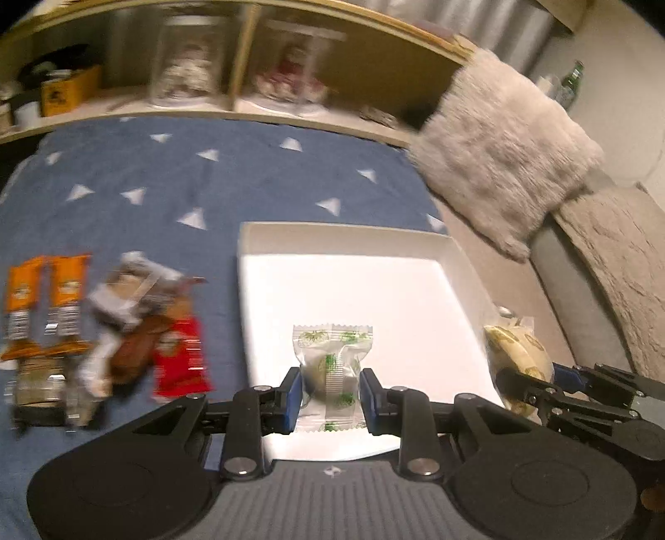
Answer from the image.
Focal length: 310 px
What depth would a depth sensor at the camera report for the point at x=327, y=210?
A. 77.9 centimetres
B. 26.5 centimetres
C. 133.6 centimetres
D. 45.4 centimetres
D. 45.4 centimetres
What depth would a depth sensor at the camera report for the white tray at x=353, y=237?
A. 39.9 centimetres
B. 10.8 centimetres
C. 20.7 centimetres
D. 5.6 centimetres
A. 39.9 centimetres
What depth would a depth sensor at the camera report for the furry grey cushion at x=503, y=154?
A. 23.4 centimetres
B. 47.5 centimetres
B. 47.5 centimetres
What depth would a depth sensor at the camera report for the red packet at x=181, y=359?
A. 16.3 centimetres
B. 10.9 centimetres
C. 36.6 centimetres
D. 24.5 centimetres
D. 24.5 centimetres
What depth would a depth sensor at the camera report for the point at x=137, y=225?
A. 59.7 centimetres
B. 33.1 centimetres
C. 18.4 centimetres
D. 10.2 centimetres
B. 33.1 centimetres
